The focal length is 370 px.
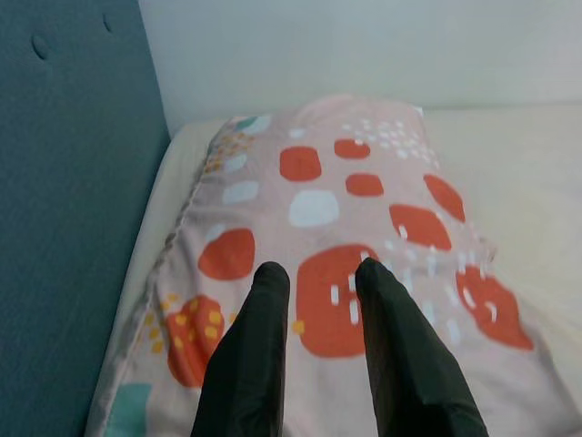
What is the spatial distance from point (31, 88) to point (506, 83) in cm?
97.7

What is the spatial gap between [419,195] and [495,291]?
0.118 m

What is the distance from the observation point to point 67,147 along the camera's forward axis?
371 millimetres

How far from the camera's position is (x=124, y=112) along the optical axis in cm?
55.6

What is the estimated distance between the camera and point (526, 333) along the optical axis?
10.65 inches

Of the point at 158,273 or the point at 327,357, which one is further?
the point at 158,273

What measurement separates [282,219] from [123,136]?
0.338 meters

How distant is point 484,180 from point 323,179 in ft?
1.316

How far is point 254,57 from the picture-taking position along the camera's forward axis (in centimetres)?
79.6

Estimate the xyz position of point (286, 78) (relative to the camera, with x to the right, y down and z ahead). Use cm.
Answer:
(-1.5, -30.9, 83.0)

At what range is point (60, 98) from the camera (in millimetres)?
366

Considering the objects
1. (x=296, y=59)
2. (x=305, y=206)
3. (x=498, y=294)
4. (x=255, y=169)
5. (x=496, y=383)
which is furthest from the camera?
(x=296, y=59)

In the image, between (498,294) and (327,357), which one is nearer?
(327,357)

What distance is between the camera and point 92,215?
41.1 centimetres

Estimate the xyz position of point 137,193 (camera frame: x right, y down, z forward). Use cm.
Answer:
(-24.6, -3.7, 58.5)

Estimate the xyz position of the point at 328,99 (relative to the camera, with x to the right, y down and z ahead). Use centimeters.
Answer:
(5.2, -17.5, 55.3)

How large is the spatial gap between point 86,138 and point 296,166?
23.8 centimetres

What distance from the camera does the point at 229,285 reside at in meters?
0.284

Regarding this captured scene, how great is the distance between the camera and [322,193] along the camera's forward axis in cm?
36.1

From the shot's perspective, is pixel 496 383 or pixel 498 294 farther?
pixel 498 294

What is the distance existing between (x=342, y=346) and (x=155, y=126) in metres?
0.634

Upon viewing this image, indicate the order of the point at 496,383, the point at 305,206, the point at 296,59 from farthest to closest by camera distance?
the point at 296,59 > the point at 305,206 > the point at 496,383

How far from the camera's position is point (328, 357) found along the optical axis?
237 millimetres
